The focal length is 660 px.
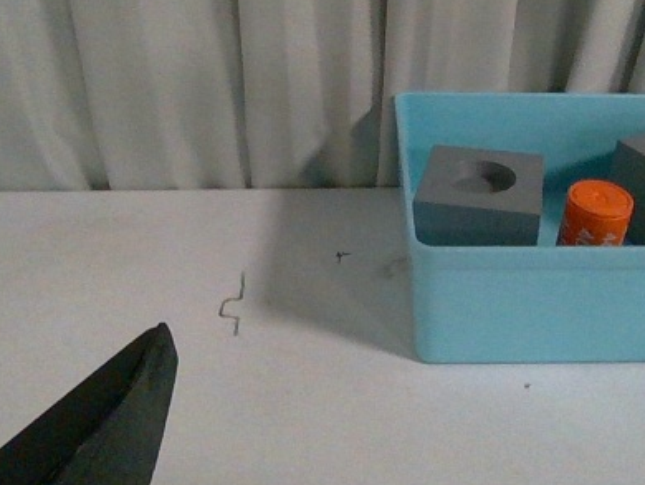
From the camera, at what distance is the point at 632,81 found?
57.6 cm

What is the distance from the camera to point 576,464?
0.380m

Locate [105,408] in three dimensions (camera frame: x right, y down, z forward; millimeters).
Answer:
(-26, 20, 83)

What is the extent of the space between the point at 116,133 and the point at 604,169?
0.452m

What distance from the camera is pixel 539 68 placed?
1.872ft

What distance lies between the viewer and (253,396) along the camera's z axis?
0.433 metres

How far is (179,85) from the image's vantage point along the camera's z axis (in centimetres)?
57.2

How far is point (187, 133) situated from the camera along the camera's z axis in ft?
1.994

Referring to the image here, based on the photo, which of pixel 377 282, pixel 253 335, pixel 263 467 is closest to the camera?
pixel 263 467

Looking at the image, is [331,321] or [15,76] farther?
[15,76]

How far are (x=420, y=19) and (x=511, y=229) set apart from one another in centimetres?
19.6

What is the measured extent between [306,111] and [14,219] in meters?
0.280

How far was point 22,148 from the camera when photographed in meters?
0.610

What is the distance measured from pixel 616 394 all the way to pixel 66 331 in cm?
38.0

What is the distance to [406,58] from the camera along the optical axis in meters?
0.547

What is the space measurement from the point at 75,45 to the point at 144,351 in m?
0.534

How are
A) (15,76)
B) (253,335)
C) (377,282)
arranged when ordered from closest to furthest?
(253,335)
(377,282)
(15,76)

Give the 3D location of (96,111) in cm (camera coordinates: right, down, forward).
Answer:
(-19.7, -11.5, 58.7)

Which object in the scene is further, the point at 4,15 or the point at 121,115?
the point at 121,115

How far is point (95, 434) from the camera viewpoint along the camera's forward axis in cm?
8.0

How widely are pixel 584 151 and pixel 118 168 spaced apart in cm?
43.5

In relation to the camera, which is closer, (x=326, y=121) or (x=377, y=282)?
(x=377, y=282)

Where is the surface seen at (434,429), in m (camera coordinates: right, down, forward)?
(0.068, 0.113, 0.406)
